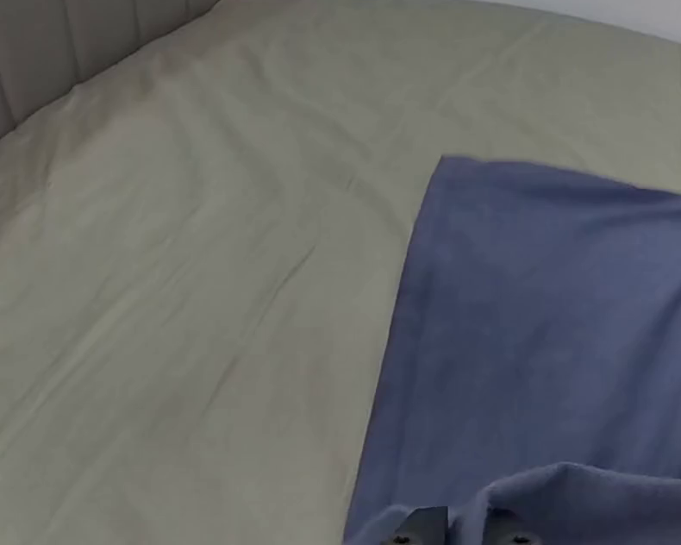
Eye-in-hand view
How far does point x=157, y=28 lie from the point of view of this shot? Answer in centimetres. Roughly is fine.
Around 84 centimetres.
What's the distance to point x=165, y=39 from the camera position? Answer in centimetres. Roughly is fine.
Looks like 80 centimetres.
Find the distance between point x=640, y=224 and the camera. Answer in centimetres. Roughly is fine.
About 34 centimetres from the camera.
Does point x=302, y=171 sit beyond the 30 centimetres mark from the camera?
yes
